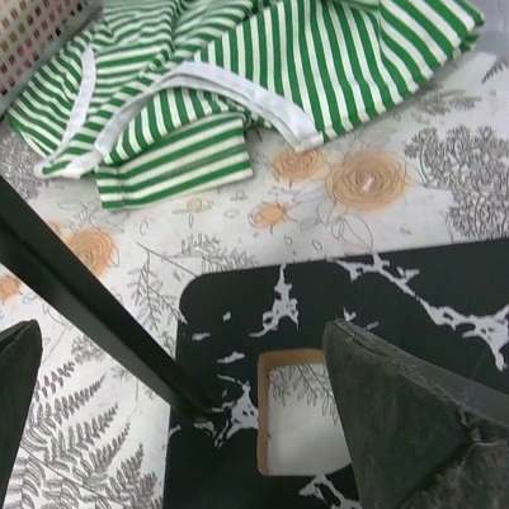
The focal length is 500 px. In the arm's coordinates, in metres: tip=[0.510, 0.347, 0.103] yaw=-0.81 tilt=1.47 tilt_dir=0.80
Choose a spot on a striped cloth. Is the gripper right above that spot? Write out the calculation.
Striped cloth: at (208, 48)
Spot straight below the gripper: (244, 407)
Error right in the picture ≈ -0.005 m
Error up in the picture ≈ 0.233 m
Picture right, in the arm's axes = (cos(yaw), sin(yaw)) = (cos(-0.81), sin(-0.81)) = (0.689, -0.724)
Picture up, in the arm's axes = (-sin(yaw), cos(yaw)) = (0.724, 0.689)
Move = error right × picture right + error up × picture up = -0.005 × (0.689, -0.724) + 0.233 × (0.724, 0.689) = (0.165, 0.164) m
Target = tip + move = (0.510, 0.347) + (0.165, 0.164) = (0.675, 0.511) m
Length of the move = √(0.165² + 0.164²) = 0.233 m
Lined up (within 0.02 m)? 0.233 ≥ 0.02, so no
